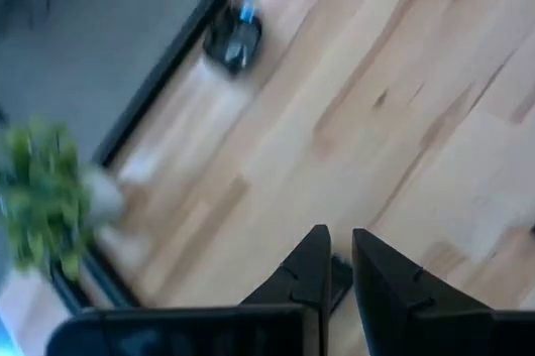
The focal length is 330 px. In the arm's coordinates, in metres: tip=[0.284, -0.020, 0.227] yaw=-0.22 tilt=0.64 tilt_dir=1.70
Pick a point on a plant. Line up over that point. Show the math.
Plant: at (32, 162)
Going straight down, the gripper lands at: (381, 258)
Offset right in the picture ≈ -0.362 m
Offset up in the picture ≈ 0.102 m
Picture right, in the arm's axes = (cos(yaw), sin(yaw)) = (cos(-0.22), sin(-0.22)) = (0.976, -0.218)
Picture up, in the arm's axes = (-sin(yaw), cos(yaw)) = (0.218, 0.976)
Move = offset right × picture right + offset up × picture up = -0.362 × (0.976, -0.218) + 0.102 × (0.218, 0.976) = (-0.331, 0.178) m
Goal = tip + move = (0.284, -0.020) + (-0.331, 0.178) = (-0.047, 0.158) m
Length of the move = √((-0.331)² + 0.178²) = 0.376 m
Lined up before the move (within 0.02 m)? 0.376 ≥ 0.02, so no
